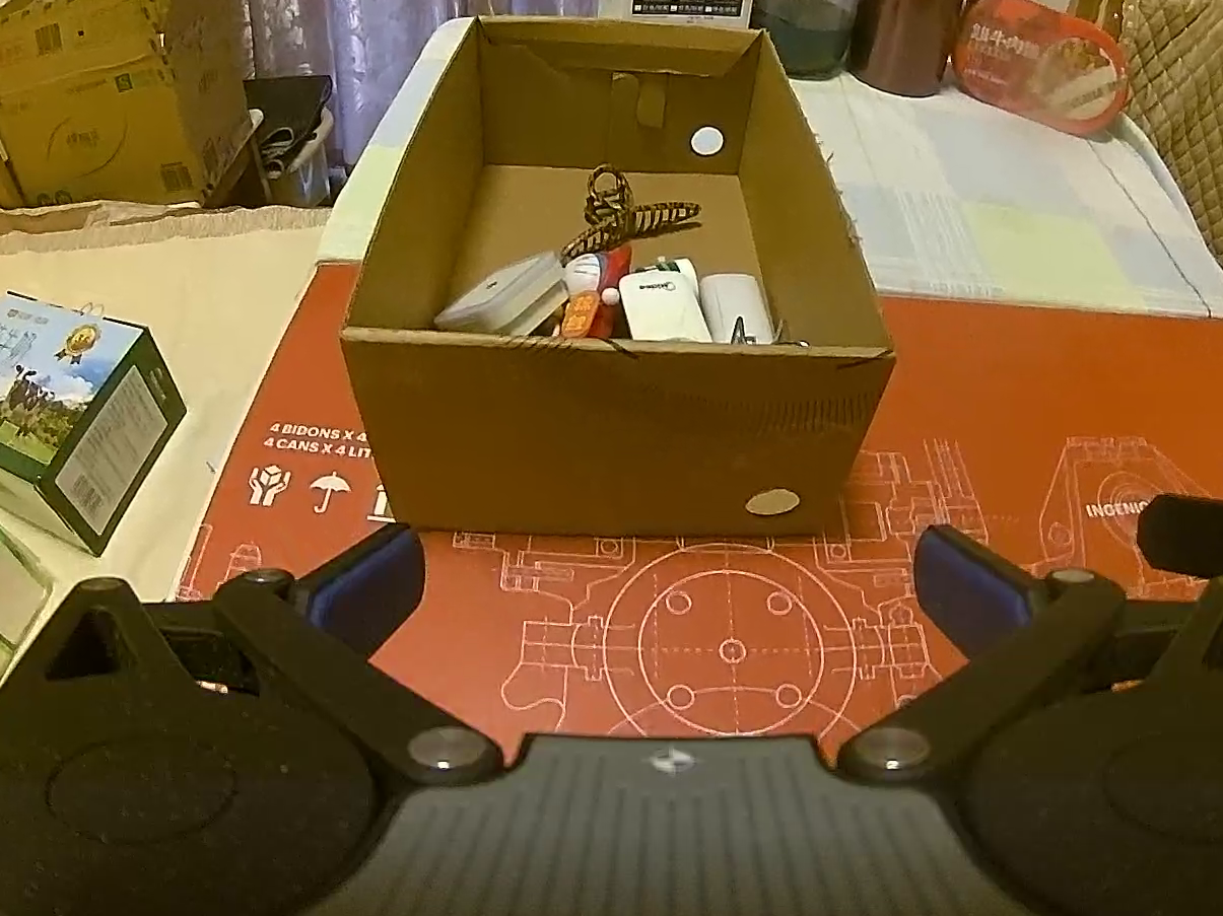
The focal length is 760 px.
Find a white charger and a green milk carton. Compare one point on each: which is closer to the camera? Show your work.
White charger: pixel (661, 306), depth ≈ 41.2 cm
Green milk carton: pixel (52, 413), depth ≈ 52.8 cm
Compare the depths: 41.2 < 52.8
Answer: white charger
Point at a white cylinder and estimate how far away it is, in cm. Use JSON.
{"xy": [737, 306], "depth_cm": 45.8}
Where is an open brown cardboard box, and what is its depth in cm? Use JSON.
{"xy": [620, 433], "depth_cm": 30.0}
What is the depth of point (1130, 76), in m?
0.776
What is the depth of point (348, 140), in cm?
174.5
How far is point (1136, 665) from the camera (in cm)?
7.6
